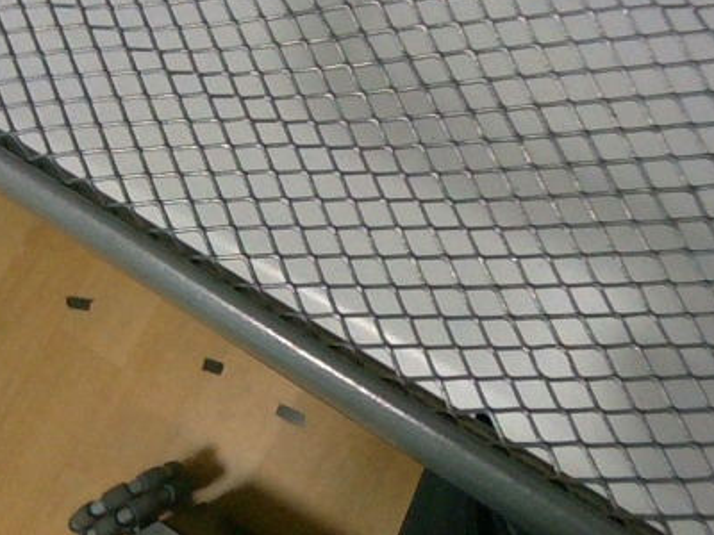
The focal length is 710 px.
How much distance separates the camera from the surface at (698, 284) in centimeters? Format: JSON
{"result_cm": 8.3}
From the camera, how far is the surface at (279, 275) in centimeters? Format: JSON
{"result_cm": 8.5}
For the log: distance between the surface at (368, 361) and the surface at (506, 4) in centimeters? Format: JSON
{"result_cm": 5.3}
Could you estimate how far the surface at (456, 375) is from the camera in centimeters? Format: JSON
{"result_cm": 8.2}
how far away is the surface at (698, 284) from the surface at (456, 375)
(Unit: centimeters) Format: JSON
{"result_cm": 3.1}
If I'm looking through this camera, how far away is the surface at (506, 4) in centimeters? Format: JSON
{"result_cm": 9.6}
